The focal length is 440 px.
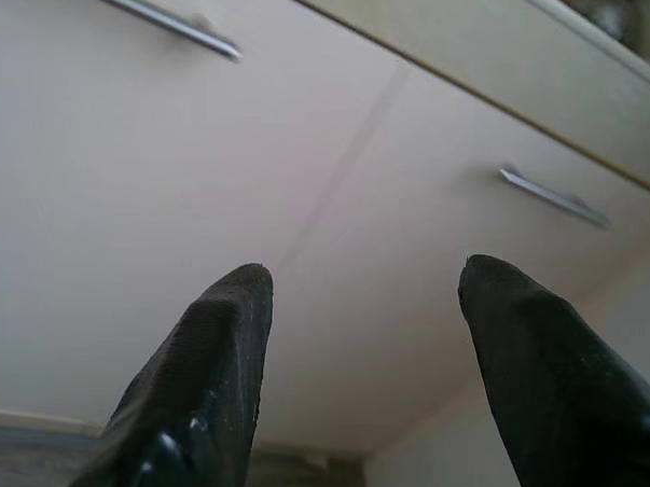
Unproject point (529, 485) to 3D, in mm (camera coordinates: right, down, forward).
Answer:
(33, 39, 70)

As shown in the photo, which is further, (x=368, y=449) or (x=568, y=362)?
(x=368, y=449)

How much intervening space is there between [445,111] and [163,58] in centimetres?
22.6

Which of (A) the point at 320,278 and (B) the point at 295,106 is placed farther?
(A) the point at 320,278

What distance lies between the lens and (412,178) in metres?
0.417

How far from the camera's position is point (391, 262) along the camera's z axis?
49.9 centimetres

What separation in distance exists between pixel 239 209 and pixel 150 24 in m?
0.180

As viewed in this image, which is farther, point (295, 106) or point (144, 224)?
point (144, 224)

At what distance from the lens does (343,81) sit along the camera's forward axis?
0.345m

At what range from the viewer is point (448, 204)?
44.2cm

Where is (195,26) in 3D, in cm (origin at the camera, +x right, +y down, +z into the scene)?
(-8.5, -14.2, 28.7)

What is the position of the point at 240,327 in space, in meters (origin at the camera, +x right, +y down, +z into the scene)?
(-0.013, 0.013, 0.069)

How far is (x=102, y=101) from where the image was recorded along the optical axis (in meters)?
0.339

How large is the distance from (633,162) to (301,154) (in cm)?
32.3

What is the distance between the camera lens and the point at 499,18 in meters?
0.321

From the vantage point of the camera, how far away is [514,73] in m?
0.353

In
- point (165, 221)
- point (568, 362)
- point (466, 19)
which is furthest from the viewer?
point (165, 221)

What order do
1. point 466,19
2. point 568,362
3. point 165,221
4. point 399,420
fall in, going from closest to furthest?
point 568,362
point 466,19
point 165,221
point 399,420

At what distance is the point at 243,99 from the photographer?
347 mm

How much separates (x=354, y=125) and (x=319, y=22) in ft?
0.293

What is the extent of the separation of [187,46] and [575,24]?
28.7 cm

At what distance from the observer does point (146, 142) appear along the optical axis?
36.9 centimetres

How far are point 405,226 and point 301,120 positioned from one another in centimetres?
16.5
